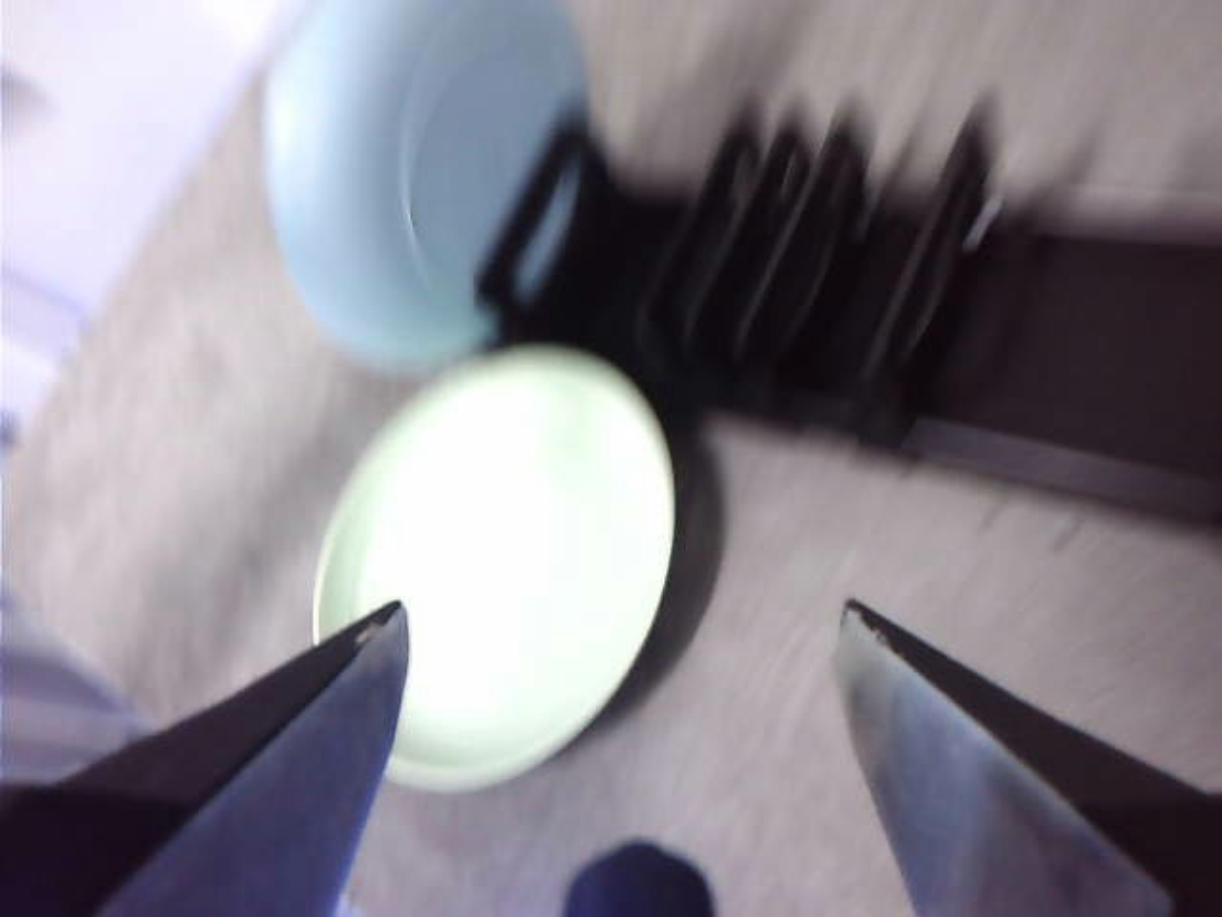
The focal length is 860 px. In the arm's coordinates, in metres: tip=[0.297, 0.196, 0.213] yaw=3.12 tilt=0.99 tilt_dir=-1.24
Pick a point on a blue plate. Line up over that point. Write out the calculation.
Blue plate: at (413, 165)
Where the gripper would land: (900, 810)
Gap right in the picture ≈ -0.119 m
Gap up in the picture ≈ 0.218 m
Picture right, in the arm's axes = (cos(yaw), sin(yaw)) = (cos(3.12), sin(3.12)) = (-1.000, 0.022)
Picture up, in the arm's axes = (-sin(yaw), cos(yaw)) = (-0.022, -1.000)
Move = gap right * picture right + gap up * picture up = -0.119 * (-1.000, 0.022) + 0.218 * (-0.022, -1.000) = (0.114, -0.221) m
Goal = tip + move = (0.297, 0.196) + (0.114, -0.221) = (0.411, -0.025) m
Distance to move = sqrt(0.114^2 + (-0.221)^2) = 0.249 m
Already lined up (within 0.02 m)? 0.249 >= 0.02, so no
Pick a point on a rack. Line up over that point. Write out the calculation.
Rack: at (841, 289)
Where the gripper would land: (900, 810)
Gap right in the picture ≈ 0.013 m (measured parallel to the ground, though from here the point appears left of the landing spot)
Gap up in the picture ≈ 0.200 m
Picture right, in the arm's axes = (cos(yaw), sin(yaw)) = (cos(3.12), sin(3.12)) = (-1.000, 0.022)
Picture up, in the arm's axes = (-sin(yaw), cos(yaw)) = (-0.022, -1.000)
Move = gap right * picture right + gap up * picture up = 0.013 * (-1.000, 0.022) + 0.200 * (-0.022, -1.000) = (-0.017, -0.200) m
Goal = tip + move = (0.297, 0.196) + (-0.017, -0.200) = (0.280, -0.004) m
Distance to move = sqrt((-0.017)^2 + (-0.200)^2) = 0.201 m
Already lined up (within 0.02 m)? 0.201 >= 0.02, so no
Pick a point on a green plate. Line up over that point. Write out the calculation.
Green plate: at (499, 558)
Where the gripper would land: (900, 810)
Gap right in the picture ≈ -0.173 m
Gap up in the picture ≈ 0.124 m
Picture right, in the arm's axes = (cos(yaw), sin(yaw)) = (cos(3.12), sin(3.12)) = (-1.000, 0.022)
Picture up, in the arm's axes = (-sin(yaw), cos(yaw)) = (-0.022, -1.000)
Move = gap right * picture right + gap up * picture up = -0.173 * (-1.000, 0.022) + 0.124 * (-0.022, -1.000) = (0.170, -0.128) m
Goal = tip + move = (0.297, 0.196) + (0.170, -0.128) = (0.467, 0.068) m
Distance to move = sqrt(0.170^2 + (-0.128)^2) = 0.213 m
Already lined up (within 0.02 m)? 0.213 >= 0.02, so no
